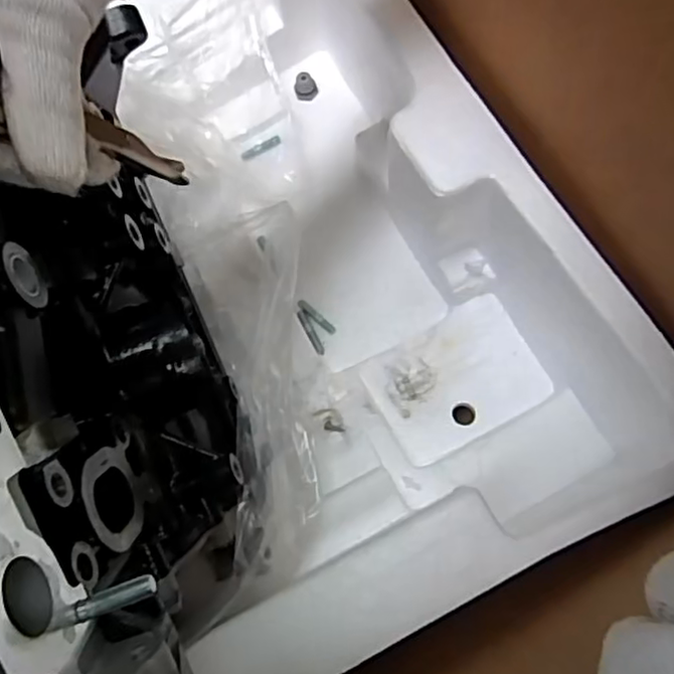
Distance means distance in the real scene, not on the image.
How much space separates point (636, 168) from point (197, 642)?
0.37m

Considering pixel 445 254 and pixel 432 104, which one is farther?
pixel 445 254

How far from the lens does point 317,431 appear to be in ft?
1.75

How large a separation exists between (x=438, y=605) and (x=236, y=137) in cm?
48.2

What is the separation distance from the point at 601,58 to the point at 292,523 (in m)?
0.37

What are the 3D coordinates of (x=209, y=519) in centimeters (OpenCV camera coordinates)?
(-7.5, 10.7, 36.6)

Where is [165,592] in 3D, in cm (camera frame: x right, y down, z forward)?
(-8.7, 13.0, 31.8)

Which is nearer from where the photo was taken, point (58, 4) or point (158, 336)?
point (58, 4)

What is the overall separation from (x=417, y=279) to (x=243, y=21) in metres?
0.30

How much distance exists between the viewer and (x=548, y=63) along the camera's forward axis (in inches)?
14.49

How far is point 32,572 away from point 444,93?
1.300ft

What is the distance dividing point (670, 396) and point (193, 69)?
52.0 cm

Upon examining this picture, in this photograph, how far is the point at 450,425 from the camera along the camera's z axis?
54.7cm

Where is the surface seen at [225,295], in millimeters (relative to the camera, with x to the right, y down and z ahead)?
(-95, -36, 534)

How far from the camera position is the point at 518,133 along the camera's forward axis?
1.429 feet

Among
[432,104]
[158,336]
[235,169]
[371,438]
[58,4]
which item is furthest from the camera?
[235,169]

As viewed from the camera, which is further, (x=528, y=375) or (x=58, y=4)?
(x=528, y=375)

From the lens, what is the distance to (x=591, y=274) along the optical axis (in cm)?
41.2

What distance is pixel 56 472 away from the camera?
0.841ft

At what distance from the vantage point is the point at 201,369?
1.197ft

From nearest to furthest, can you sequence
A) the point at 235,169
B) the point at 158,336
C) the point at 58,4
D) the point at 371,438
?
the point at 58,4, the point at 158,336, the point at 371,438, the point at 235,169

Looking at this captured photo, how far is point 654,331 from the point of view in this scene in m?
0.40

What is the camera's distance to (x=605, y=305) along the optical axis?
409 mm
